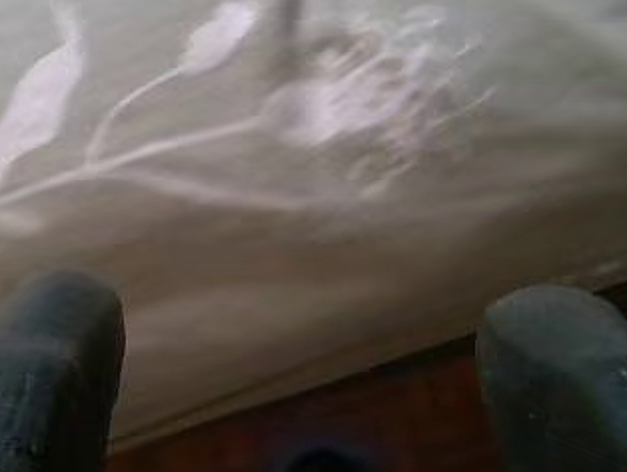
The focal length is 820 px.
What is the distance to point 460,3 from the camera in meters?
0.279

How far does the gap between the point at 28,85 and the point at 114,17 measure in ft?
0.122

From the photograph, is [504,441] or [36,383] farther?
[504,441]

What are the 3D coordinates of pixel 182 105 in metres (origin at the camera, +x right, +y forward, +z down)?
(-0.044, 0.266, -0.043)

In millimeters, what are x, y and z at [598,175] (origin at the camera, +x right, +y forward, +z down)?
(98, 289, -21)

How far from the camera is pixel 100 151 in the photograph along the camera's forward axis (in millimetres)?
261

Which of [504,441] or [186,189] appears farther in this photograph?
[186,189]

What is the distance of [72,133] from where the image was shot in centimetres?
26.1

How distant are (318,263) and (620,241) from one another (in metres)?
0.124

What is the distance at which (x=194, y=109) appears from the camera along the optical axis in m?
0.266

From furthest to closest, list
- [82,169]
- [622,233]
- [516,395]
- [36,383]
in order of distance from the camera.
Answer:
[622,233] > [82,169] > [516,395] > [36,383]

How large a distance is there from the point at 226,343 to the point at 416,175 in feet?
0.285

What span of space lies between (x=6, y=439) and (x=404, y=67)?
23.1cm

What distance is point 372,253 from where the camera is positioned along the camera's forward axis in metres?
0.277

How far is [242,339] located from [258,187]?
0.054m

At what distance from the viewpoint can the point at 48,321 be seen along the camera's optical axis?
81 mm

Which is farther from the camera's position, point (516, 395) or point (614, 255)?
point (614, 255)

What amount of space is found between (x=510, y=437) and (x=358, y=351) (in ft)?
0.685

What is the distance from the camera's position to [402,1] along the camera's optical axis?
0.914 ft

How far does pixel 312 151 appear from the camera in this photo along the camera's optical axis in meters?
0.269

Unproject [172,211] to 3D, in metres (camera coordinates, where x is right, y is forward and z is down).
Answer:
(-0.047, 0.262, -0.008)

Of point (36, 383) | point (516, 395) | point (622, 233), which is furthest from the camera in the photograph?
point (622, 233)

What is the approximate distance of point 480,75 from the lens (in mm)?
275
